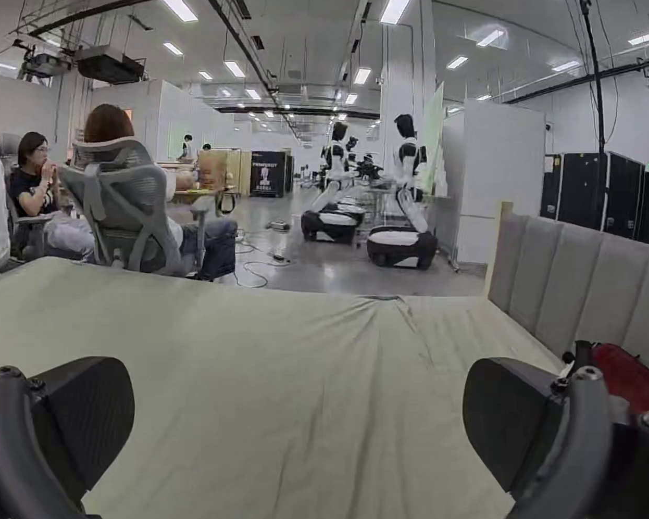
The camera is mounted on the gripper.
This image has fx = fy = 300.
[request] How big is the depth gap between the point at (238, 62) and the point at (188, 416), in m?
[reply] Close to 5.67 metres.
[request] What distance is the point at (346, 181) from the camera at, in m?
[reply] I'd estimate 3.68 metres.
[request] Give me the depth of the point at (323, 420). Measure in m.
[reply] Estimated at 0.50 metres.
